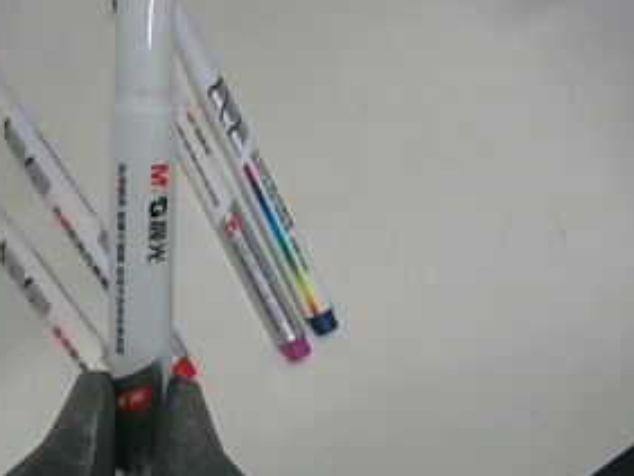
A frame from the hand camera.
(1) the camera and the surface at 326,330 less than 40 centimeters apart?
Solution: yes
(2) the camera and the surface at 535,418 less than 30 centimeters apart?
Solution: no
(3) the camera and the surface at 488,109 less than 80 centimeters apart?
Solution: yes
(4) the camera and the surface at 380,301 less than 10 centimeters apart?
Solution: no
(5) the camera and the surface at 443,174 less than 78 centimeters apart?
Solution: yes
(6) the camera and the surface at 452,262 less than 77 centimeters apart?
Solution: yes
